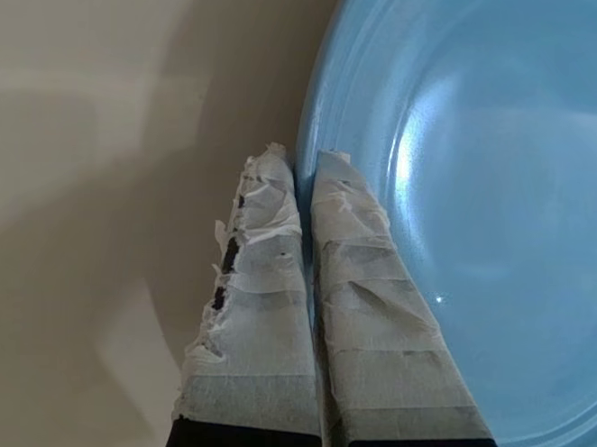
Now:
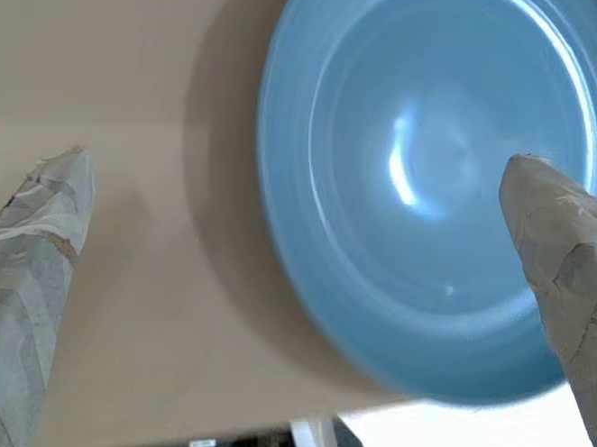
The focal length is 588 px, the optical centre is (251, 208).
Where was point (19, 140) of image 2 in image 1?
out of view
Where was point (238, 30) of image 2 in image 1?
[274, 52]
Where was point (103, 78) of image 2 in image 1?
[74, 135]
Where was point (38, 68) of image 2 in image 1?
out of view
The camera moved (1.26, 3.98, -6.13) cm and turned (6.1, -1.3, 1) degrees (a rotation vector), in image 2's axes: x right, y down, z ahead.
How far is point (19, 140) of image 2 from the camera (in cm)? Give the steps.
Match in image 1: out of view, so can't triangulate
Depth by eye ≈ 17.9 cm
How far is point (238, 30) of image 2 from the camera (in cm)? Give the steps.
Match in image 1: (274, 52)
Lens distortion: small
Without the rotation = (274, 52) rotated by (-6.1, 1.3, -1) degrees = (285, 117)
Disparity in y = 117 - 30 = 87 px
Pixels from centre = 117 - 208 = -91 px
Depth = (focal length · move down - pixels from centre · move ahead) / disparity = (588 · 3.98 - (-91) · (-6.13)) / 87 = (2340.24 - 557.83) / 87 = 1782.41 / 87 = 20.5 cm
